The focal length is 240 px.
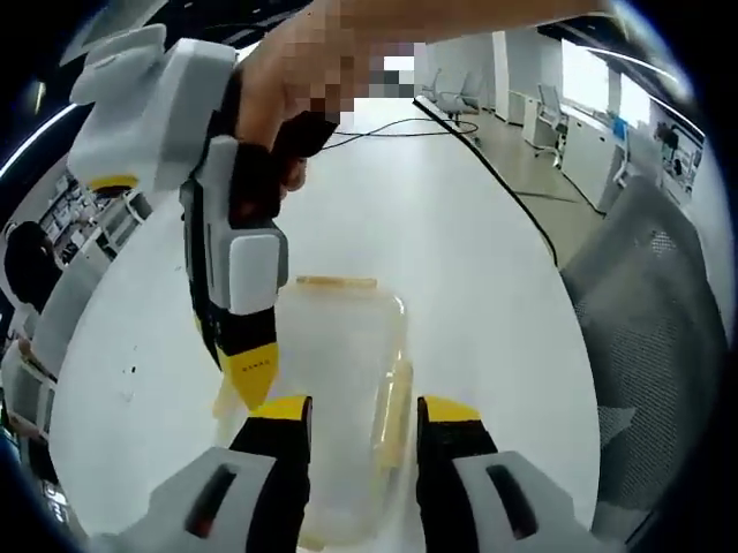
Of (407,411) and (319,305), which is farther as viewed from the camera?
(319,305)

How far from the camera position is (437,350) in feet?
0.678

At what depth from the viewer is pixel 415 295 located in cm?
24.9

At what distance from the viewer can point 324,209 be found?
384 millimetres

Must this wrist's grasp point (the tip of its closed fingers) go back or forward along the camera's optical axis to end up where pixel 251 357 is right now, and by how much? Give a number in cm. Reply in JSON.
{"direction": "back", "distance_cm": 2.5}

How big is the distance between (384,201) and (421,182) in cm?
9.0

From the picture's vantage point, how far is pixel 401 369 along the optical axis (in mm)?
200

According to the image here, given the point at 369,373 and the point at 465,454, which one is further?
the point at 369,373

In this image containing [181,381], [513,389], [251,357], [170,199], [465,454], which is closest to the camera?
[465,454]

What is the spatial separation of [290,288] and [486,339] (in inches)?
8.70

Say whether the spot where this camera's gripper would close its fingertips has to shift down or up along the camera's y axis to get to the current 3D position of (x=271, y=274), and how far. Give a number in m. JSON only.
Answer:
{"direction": "up", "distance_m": 0.055}

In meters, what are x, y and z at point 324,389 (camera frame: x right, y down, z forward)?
(-0.037, 0.092, 0.198)

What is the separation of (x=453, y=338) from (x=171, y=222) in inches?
29.77

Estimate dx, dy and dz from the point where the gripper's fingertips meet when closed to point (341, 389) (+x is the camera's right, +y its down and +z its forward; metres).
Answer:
(-0.019, 0.040, 0.072)

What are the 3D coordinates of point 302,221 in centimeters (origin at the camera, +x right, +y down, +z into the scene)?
(-10.1, -10.1, 37.0)

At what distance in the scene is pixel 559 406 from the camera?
0.145m

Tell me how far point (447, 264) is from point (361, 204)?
18.1 centimetres

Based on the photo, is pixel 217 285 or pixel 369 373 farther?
pixel 369 373

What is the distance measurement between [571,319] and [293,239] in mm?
378

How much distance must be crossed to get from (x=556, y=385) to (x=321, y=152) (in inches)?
27.48

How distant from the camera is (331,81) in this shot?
0.075 metres

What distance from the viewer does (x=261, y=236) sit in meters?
0.082

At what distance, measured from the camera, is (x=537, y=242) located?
27.2 cm

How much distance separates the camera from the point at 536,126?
6.702ft

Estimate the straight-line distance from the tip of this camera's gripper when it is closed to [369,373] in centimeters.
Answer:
8.3

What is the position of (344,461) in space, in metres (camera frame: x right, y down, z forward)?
(-0.017, 0.139, 0.156)

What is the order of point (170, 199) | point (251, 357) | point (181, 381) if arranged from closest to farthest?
point (251, 357), point (181, 381), point (170, 199)
